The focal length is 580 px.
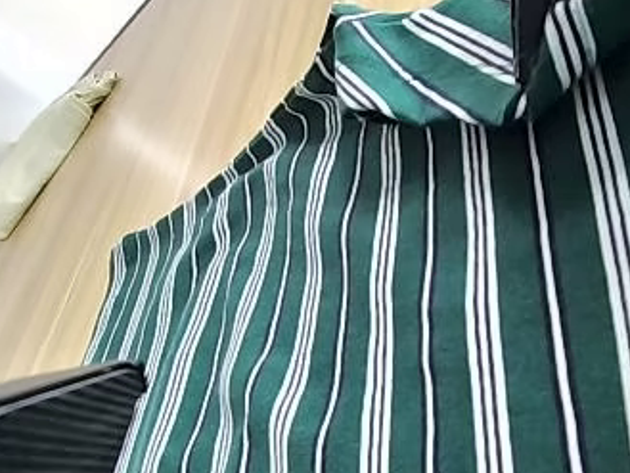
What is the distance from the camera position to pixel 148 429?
0.251 m

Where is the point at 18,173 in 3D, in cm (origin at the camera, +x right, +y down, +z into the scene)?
(-31.4, -6.3, 70.3)

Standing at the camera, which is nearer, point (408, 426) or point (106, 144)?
point (408, 426)

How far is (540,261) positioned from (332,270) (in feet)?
0.285

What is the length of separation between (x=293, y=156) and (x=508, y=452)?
0.189m

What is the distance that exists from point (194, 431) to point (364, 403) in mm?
89

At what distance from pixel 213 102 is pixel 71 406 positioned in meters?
0.364

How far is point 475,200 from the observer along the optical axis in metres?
0.173

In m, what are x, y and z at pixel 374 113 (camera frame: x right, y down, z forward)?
(0.024, -0.047, 0.231)

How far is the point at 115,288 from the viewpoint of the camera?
1.206 ft

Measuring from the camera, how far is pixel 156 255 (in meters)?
0.348

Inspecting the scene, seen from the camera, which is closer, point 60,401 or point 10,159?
point 60,401

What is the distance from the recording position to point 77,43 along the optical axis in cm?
92.8

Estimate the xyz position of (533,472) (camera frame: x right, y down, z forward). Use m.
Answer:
(0.046, 0.050, 0.113)

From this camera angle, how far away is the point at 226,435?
0.207 metres

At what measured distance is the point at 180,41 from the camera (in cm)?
57.7

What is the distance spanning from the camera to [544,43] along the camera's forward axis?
0.493 ft

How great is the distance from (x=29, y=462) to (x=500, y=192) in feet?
0.444

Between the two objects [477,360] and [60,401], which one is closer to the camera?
[60,401]

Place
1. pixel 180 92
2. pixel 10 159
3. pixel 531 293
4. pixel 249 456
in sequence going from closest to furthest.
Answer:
pixel 531 293, pixel 249 456, pixel 180 92, pixel 10 159

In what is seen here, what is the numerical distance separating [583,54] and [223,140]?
25.5 centimetres

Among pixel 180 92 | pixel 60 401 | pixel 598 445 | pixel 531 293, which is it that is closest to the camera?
pixel 60 401

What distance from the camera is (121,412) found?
0.291ft
